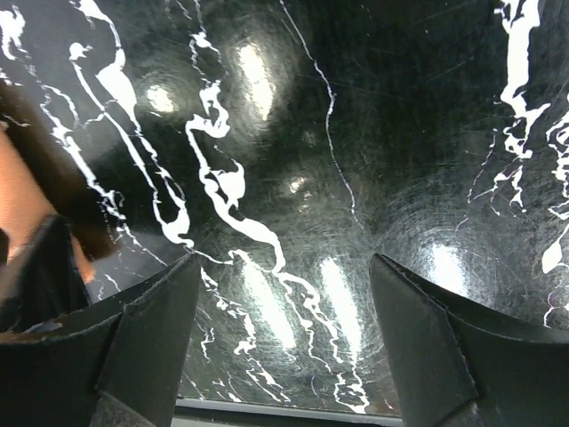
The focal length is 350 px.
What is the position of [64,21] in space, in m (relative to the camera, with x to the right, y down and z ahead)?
(-0.087, -0.076, 0.134)

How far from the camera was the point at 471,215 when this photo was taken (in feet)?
0.454

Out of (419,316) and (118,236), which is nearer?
(419,316)

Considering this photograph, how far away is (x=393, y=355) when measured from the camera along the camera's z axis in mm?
119

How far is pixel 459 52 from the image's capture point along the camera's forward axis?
10.7cm

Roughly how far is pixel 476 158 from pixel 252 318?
0.505ft

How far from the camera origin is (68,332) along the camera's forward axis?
2.78 inches

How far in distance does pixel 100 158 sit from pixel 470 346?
174 millimetres

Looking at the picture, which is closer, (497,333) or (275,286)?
(497,333)

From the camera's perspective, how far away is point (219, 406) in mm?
311

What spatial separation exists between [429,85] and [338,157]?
41 millimetres

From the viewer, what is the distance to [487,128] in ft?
0.387

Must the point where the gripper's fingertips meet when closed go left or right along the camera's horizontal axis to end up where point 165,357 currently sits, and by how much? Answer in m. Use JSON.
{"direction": "left", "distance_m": 0.036}

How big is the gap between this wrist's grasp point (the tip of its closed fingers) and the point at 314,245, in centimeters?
2.5

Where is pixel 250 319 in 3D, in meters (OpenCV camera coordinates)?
(-0.024, 0.064, 0.219)

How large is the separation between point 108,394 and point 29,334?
0.020 m

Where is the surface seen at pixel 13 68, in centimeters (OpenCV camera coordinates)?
(-12.1, -6.6, 15.2)

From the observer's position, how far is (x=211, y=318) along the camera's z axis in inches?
9.00

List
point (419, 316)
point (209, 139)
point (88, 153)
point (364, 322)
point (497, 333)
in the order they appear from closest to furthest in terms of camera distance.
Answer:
point (497, 333), point (419, 316), point (209, 139), point (88, 153), point (364, 322)

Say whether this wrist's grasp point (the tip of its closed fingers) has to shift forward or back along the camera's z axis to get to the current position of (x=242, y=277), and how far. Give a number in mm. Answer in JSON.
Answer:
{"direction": "forward", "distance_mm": 47}

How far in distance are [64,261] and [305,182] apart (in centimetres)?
13.6

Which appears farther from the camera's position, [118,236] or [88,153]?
[118,236]

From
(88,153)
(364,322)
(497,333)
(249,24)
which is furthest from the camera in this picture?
(364,322)

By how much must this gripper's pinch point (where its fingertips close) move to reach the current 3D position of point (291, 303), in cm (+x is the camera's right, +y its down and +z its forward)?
(0.4, 3.0, 5.0)

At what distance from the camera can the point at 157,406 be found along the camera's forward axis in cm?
10.1

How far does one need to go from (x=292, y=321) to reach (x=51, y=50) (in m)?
0.179

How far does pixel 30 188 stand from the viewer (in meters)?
0.183
